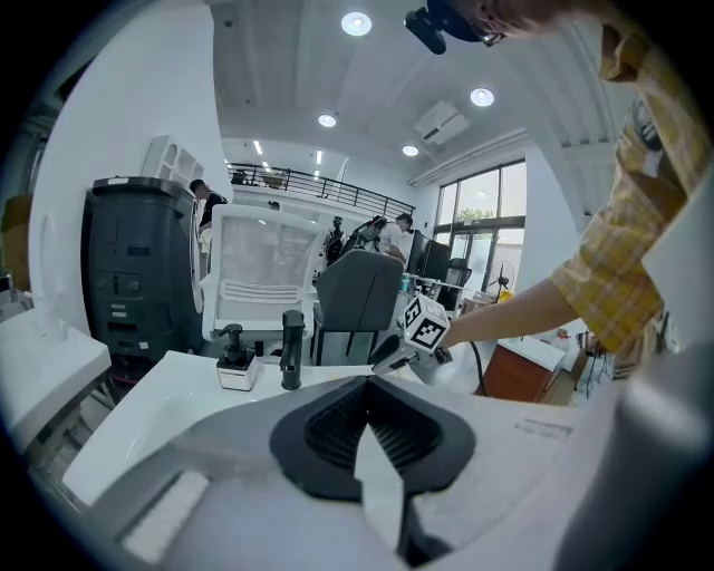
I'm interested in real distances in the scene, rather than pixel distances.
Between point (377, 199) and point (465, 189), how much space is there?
107.69 inches

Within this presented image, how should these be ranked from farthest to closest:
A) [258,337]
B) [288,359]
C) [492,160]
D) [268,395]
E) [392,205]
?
[392,205] → [492,160] → [258,337] → [268,395] → [288,359]

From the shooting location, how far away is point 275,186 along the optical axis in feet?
14.902

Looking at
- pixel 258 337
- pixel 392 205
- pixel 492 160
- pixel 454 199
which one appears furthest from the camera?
pixel 392 205

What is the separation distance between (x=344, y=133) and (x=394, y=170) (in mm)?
1957

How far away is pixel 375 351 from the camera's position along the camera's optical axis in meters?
0.387

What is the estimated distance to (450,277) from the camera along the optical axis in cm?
214.0

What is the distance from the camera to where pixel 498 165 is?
3000 millimetres

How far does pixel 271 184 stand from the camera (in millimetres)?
4492

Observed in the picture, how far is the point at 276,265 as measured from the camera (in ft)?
2.144

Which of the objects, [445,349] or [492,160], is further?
[492,160]

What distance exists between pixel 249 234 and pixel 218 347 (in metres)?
0.989

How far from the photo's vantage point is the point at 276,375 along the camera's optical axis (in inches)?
13.78

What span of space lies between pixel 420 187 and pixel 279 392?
21.611ft

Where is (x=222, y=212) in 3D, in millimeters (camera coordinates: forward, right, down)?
(446, -467, -257)

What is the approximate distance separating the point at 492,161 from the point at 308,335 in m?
5.407

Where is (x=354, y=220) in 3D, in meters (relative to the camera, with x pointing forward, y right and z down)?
(5.106, -0.207, -2.162)

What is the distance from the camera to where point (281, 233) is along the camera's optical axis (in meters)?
0.591

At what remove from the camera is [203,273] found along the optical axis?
65.82 inches

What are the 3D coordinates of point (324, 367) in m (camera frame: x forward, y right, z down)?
(0.412, -0.096, 0.208)

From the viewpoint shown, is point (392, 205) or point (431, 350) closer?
point (431, 350)

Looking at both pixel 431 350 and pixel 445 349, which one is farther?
pixel 445 349

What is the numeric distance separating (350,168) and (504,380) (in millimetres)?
5973
